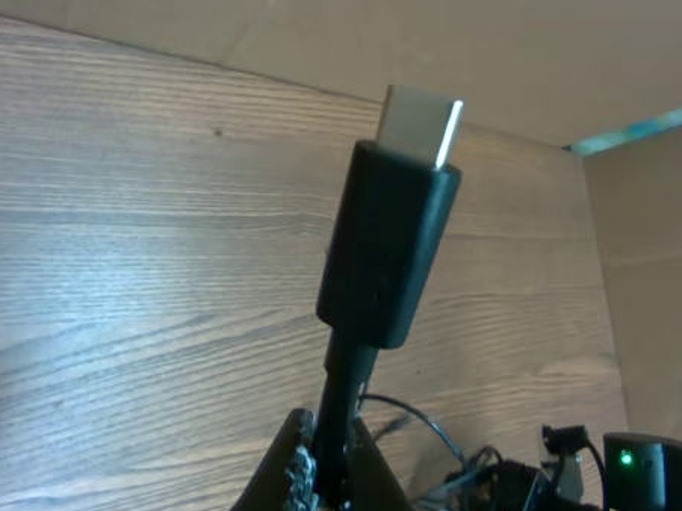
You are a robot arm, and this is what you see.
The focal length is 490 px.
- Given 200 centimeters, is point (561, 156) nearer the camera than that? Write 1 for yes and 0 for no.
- 1
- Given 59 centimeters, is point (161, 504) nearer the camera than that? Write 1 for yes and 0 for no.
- 1
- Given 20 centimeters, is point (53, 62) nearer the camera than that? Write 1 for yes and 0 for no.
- 0
